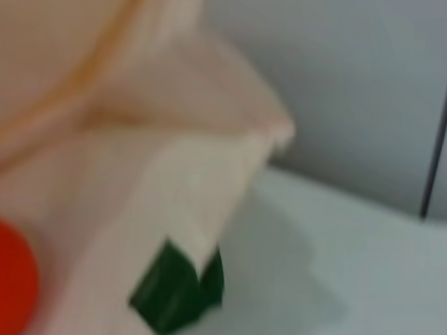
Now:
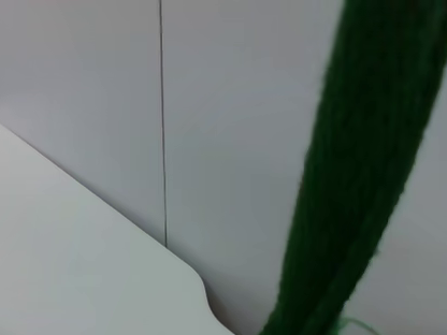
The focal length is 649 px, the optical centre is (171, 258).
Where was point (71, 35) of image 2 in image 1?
out of view
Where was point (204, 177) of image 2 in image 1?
out of view
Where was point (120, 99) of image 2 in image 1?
out of view
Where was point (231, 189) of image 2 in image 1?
out of view
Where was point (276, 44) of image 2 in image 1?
out of view
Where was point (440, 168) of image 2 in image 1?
out of view
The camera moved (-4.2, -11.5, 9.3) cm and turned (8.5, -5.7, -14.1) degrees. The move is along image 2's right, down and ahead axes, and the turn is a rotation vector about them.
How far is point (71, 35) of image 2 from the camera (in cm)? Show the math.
Match in image 1: out of view, so can't triangulate
Depth by eye ≈ 50.7 cm
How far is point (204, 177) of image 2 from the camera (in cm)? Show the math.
Match in image 1: out of view, so can't triangulate
Depth by eye ≈ 44.3 cm
